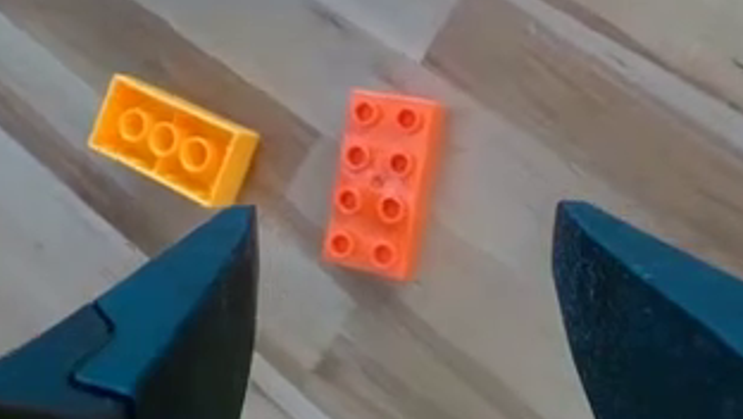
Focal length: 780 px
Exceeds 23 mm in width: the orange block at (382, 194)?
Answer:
Yes
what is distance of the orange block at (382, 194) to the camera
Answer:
Around 27.8 cm
